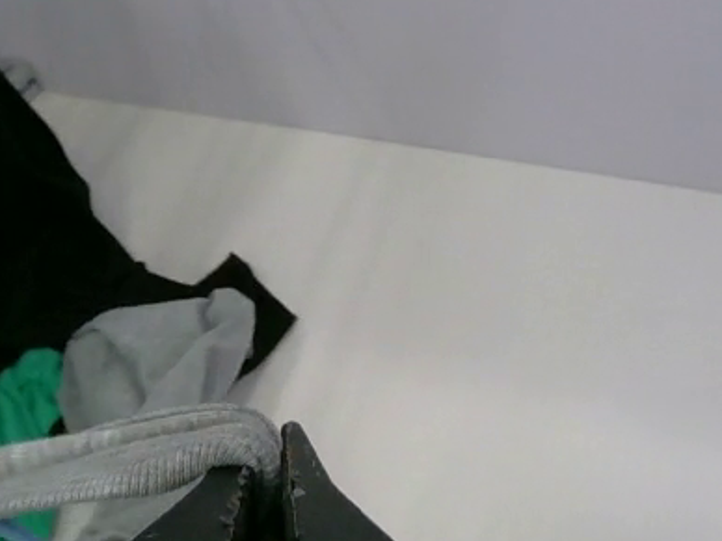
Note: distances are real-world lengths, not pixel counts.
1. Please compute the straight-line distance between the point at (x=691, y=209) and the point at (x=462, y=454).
31.7 cm.
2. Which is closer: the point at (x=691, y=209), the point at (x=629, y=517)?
The point at (x=629, y=517).
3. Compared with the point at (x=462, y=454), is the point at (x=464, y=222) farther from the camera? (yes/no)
Yes.
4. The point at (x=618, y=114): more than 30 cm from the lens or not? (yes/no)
Yes.
